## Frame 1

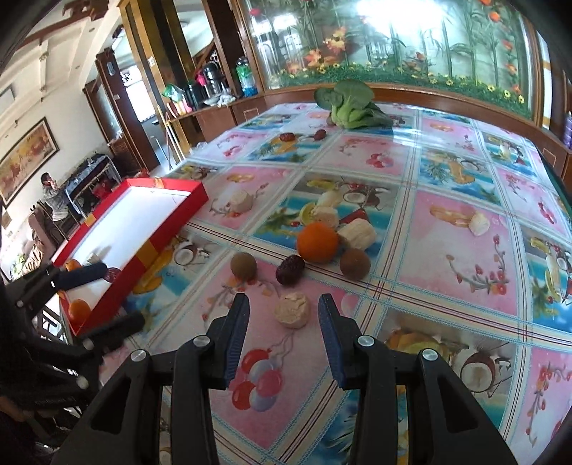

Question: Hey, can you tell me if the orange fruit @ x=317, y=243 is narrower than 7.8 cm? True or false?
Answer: True.

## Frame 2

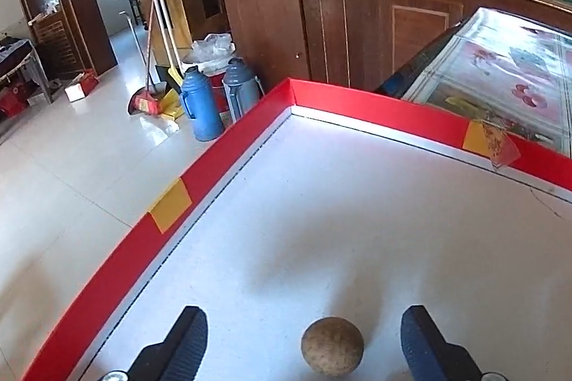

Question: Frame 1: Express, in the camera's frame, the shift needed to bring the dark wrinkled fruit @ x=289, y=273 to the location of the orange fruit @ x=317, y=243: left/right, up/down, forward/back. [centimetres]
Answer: 2.1 to the right, 2.3 up, 0.1 back

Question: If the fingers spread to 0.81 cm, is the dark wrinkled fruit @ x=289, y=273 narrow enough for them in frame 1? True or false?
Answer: False.

